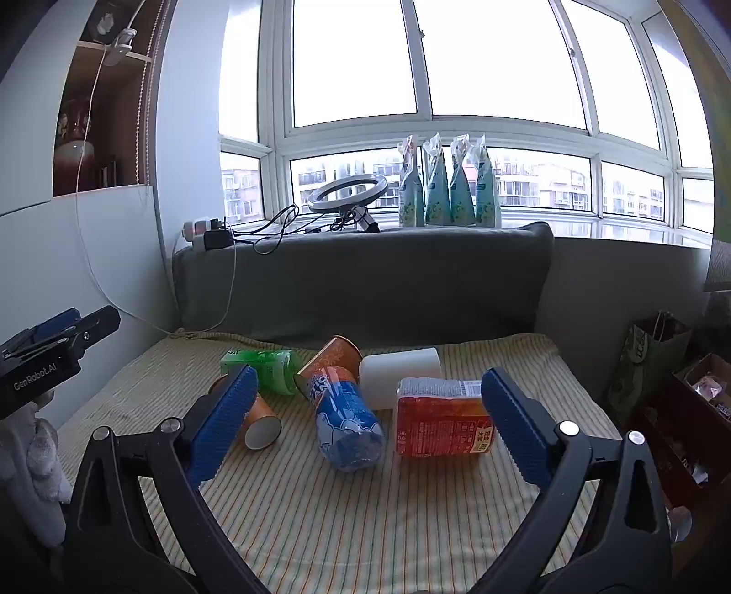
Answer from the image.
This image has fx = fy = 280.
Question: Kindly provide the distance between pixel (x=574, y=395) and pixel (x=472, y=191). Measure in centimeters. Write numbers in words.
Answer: fifty-one centimetres

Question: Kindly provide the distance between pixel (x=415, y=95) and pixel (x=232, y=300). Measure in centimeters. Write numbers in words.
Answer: one hundred twelve centimetres

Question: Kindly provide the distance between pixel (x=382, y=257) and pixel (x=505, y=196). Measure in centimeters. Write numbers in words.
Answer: ninety-seven centimetres

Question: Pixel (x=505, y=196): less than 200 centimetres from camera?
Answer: yes

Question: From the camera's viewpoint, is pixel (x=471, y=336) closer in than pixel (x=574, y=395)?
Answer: no

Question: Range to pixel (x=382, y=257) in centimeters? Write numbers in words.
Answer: forty-nine centimetres

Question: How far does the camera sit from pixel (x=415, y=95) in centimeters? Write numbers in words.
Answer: one hundred two centimetres

